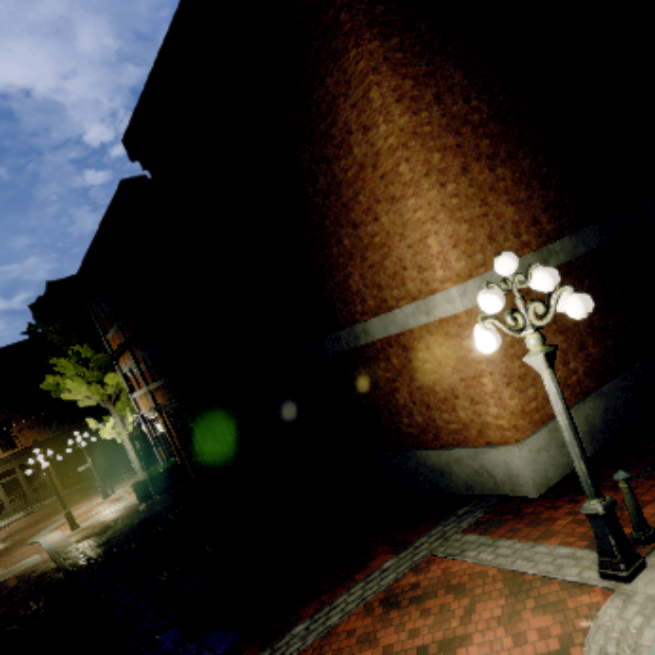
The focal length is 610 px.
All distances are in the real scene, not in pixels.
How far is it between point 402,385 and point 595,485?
5186 mm

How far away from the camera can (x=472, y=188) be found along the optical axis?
391 inches

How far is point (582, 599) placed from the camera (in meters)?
6.16

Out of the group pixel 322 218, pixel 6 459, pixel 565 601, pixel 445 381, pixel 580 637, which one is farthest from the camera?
pixel 6 459

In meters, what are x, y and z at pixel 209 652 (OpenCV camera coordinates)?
(-1.73, 4.78, 8.41)

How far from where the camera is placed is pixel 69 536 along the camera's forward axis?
23.4 meters

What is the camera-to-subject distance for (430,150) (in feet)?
31.6

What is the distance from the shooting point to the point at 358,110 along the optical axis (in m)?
9.80

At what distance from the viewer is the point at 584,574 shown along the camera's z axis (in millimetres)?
6576

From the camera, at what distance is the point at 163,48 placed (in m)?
13.5

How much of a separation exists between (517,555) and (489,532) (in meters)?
1.05

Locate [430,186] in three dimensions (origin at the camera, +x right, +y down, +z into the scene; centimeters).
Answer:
(158, -209, 949)

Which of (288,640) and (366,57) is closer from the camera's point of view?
(288,640)

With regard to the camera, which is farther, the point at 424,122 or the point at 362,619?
the point at 424,122

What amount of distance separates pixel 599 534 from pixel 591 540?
46.1 inches

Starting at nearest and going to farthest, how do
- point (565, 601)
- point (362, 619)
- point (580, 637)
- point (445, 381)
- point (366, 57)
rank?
point (580, 637)
point (565, 601)
point (362, 619)
point (366, 57)
point (445, 381)

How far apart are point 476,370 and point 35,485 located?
4069cm

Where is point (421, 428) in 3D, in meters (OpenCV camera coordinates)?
(1.76, 1.93, 11.18)

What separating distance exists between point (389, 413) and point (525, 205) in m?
4.51

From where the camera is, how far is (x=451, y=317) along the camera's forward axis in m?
9.60

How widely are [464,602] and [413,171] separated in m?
6.13

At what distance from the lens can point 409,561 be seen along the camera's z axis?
8720 mm
